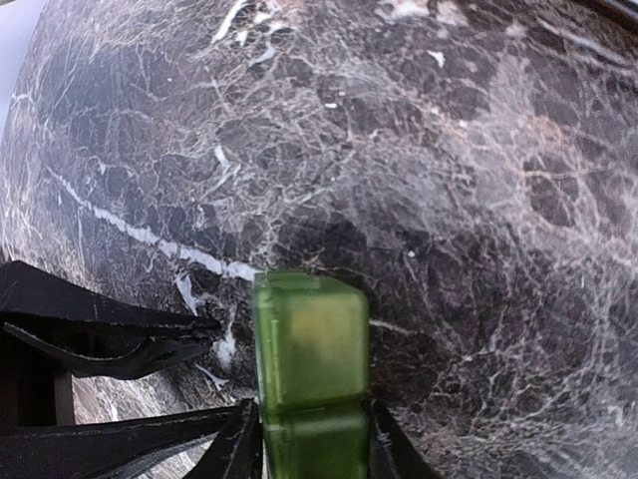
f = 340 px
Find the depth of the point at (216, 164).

Around 0.121 meters.

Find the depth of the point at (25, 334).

Around 0.079 meters.

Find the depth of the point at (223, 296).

Around 0.121 meters.

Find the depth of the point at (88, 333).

Around 0.093 meters.

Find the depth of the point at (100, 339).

Around 0.096 meters.

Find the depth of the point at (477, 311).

Around 0.081 meters.

